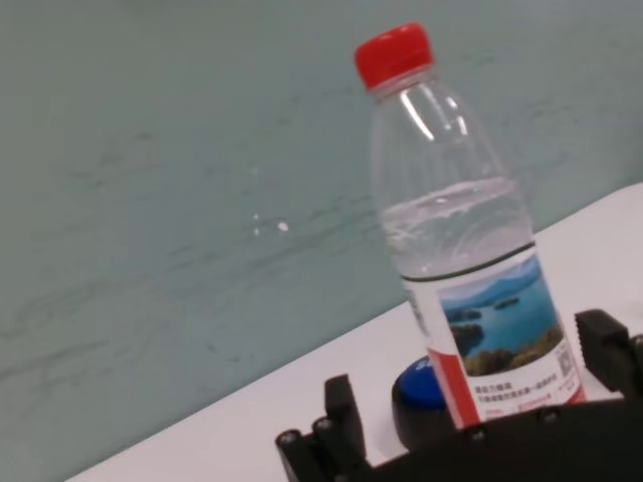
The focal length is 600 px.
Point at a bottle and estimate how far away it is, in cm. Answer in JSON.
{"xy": [454, 218], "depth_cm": 24.2}
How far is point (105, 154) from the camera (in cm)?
49.9
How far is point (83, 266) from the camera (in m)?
0.496
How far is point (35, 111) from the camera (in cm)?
47.5
